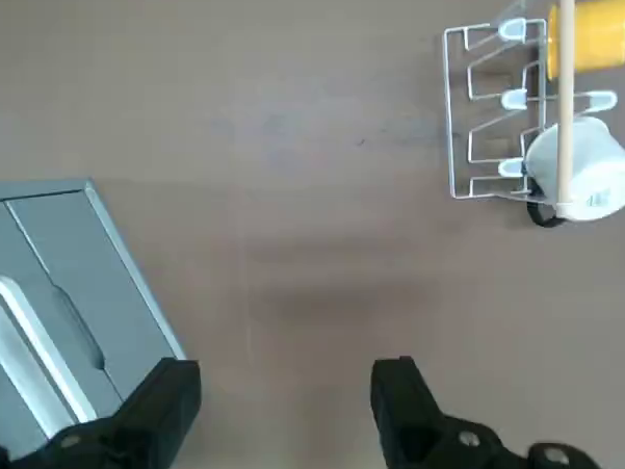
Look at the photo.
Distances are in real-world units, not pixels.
direct distance the point at (400, 197)–the point at (614, 401):
19 inches
range to the point at (344, 206):
23 inches
the point at (400, 197) camera range:
23 inches
depth reading for the point at (471, 129):
22 inches
the point at (203, 232) distance to camera:
23 inches
measured distance the point at (203, 232) to the point at (344, 206):
8 inches
the point at (275, 267) distance from viewpoint:
24 inches
